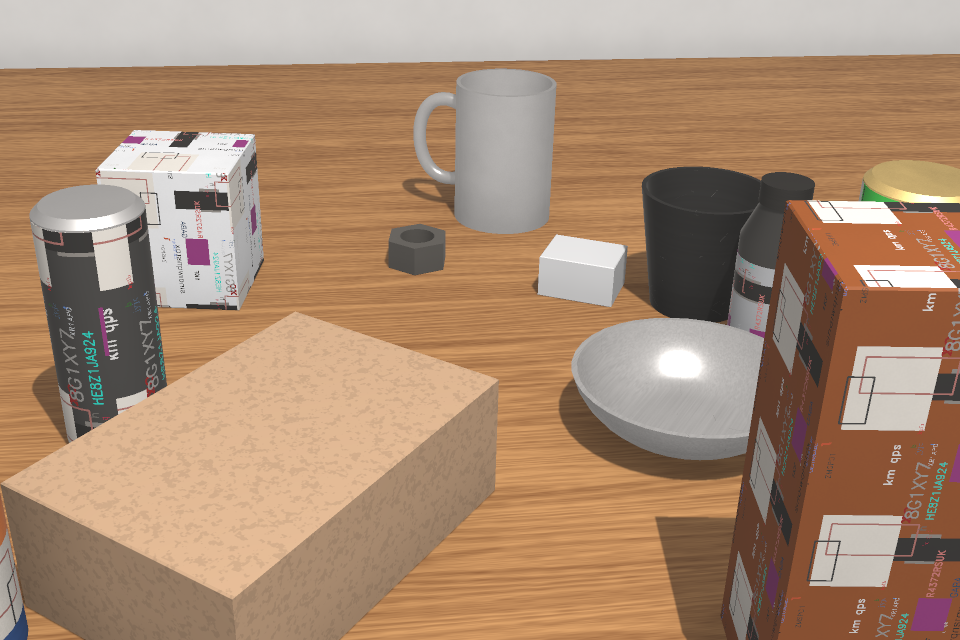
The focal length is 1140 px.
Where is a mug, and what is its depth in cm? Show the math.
Pixel: (497, 148)
Opposite edges: (478, 230), (486, 69)
Size in pixels = sqrt((486 - 478)^2 + (230 - 69)^2) = 161 px
True size ≈ 12.5 cm
Distance = focal length * true size / size in pixels = 1140 * 12.5 / 161 = 88.5 cm
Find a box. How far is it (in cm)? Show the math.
Pixel: (257, 492)
Opposite edges: (60, 624), (487, 376)
Size in pixels = sqrt((487 - 60)^2 + (624 - 376)^2) = 494 px
True size ≈ 21.5 cm
Distance = focal length * true size / size in pixels = 1140 * 21.5 / 494 = 49.6 cm
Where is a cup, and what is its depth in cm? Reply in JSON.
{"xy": [695, 238], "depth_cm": 70.3}
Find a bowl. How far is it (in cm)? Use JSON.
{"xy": [672, 385], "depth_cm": 66.0}
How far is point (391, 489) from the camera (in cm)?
48.2
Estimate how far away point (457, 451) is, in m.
0.526
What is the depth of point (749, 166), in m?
1.006
